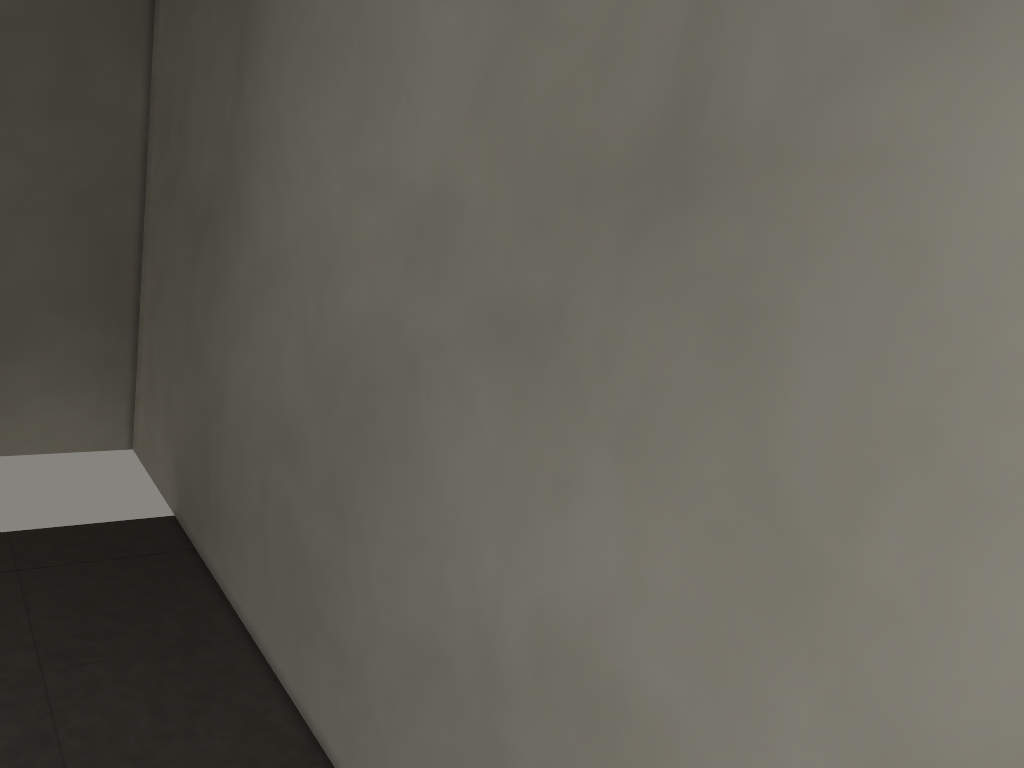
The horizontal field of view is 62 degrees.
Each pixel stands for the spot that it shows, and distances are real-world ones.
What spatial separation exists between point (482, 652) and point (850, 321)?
0.914 m

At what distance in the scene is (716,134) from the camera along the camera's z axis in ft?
3.523

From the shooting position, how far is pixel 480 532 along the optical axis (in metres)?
1.527

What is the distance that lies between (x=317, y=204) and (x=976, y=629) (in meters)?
1.722

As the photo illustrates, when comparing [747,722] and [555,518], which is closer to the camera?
[747,722]

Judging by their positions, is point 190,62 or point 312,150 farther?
point 190,62

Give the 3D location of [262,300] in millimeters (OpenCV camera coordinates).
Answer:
(-710, -238, 2437)

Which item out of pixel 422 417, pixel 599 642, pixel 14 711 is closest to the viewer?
pixel 599 642

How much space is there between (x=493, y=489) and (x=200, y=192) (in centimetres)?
195.9

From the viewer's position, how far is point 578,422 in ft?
4.268

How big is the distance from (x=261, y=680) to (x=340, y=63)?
1.627 meters

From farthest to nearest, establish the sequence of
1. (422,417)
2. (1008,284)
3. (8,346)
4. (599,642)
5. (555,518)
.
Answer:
1. (8,346)
2. (422,417)
3. (555,518)
4. (599,642)
5. (1008,284)

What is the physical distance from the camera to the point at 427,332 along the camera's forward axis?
5.486 ft

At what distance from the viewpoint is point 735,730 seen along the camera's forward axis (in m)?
1.061

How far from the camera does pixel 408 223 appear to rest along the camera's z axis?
1.729 meters

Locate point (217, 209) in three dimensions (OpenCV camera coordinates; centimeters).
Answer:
(-95.4, -56.5, 277.3)

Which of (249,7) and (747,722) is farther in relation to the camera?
(249,7)

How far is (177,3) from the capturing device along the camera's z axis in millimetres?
3139

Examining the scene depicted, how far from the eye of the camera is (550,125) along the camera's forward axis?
1348 millimetres

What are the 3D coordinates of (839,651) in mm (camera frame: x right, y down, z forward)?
(360, 294, 941)

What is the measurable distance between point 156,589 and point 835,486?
7.829 ft

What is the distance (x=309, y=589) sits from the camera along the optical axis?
7.149 feet

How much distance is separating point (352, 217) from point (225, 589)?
143.2 cm
